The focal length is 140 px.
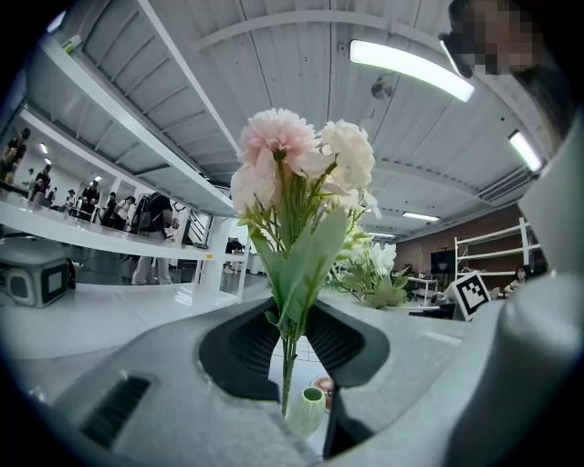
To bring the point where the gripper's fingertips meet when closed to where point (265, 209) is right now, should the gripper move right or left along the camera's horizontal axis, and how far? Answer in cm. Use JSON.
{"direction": "left", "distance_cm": 2.6}

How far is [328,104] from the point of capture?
51.91 inches

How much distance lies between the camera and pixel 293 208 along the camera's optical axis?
9.1cm

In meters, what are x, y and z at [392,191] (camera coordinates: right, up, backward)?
(2.423, 0.942, -2.820)

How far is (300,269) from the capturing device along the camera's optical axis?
0.267 ft

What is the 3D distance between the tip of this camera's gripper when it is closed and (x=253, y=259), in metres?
4.992

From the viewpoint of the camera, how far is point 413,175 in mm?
1915

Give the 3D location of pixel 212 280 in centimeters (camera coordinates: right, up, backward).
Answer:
(-98.5, -62.3, -150.7)

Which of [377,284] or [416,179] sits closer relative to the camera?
[377,284]

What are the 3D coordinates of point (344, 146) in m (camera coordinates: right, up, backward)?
(0.036, 0.058, -0.084)

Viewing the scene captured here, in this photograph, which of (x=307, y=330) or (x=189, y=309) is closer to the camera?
(x=307, y=330)

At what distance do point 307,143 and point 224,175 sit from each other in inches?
64.42

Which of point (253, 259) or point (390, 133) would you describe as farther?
point (253, 259)

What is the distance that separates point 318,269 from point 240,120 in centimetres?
237.0

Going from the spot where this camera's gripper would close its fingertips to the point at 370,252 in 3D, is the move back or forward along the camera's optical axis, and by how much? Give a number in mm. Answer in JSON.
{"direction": "forward", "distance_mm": 147}

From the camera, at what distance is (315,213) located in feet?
0.299

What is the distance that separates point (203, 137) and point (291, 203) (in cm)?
122.3

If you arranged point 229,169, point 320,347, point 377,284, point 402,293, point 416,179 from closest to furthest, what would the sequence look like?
point 320,347 → point 402,293 → point 377,284 → point 229,169 → point 416,179

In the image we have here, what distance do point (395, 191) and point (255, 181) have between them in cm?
382.7

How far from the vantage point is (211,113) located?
0.618m

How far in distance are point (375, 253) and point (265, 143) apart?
0.899 ft

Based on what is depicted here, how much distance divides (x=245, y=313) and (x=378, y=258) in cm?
27.3

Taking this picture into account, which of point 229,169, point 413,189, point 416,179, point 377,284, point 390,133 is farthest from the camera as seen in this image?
point 413,189

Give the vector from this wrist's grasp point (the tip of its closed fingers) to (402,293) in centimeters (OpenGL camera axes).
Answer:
(18.5, -5.7, -8.0)

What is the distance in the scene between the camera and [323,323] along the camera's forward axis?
0.254ft

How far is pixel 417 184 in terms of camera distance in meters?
2.310

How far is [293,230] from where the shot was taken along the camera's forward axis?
0.304 ft
